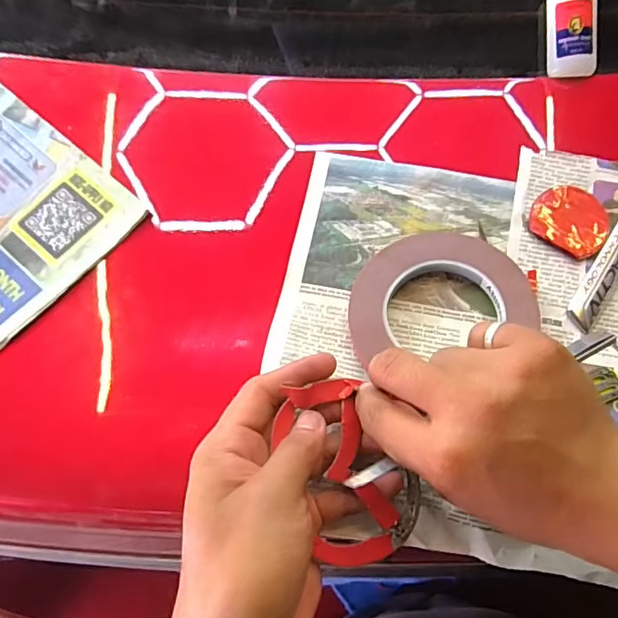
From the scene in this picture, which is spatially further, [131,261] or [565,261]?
[131,261]

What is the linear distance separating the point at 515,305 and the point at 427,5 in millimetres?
269

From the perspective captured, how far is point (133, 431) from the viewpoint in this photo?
34.3 cm

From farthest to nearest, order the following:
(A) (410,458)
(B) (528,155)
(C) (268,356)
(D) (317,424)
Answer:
(B) (528,155)
(C) (268,356)
(D) (317,424)
(A) (410,458)

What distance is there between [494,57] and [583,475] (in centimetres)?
36.6

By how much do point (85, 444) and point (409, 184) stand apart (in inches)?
11.27

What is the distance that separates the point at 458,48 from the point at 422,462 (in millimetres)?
372

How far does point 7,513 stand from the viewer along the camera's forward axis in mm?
344

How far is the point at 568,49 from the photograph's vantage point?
0.40 meters

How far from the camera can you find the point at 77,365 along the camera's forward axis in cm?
36.5

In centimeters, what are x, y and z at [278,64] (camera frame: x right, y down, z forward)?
(-2.1, -19.9, 44.8)

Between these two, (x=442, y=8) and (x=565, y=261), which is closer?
(x=565, y=261)

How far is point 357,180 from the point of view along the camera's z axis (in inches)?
15.42

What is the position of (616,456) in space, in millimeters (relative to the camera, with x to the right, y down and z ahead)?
(143, 68, 212)

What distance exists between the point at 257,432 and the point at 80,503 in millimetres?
142

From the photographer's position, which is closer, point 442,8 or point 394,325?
point 394,325

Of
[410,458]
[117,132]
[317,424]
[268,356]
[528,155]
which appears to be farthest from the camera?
[117,132]

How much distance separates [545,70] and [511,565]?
38.7cm

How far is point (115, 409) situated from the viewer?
13.76 inches

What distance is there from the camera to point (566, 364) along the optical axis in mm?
217

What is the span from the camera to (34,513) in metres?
0.34

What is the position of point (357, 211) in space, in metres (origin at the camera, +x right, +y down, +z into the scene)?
(0.039, -0.071, 0.383)

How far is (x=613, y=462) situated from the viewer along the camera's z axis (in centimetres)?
21.0
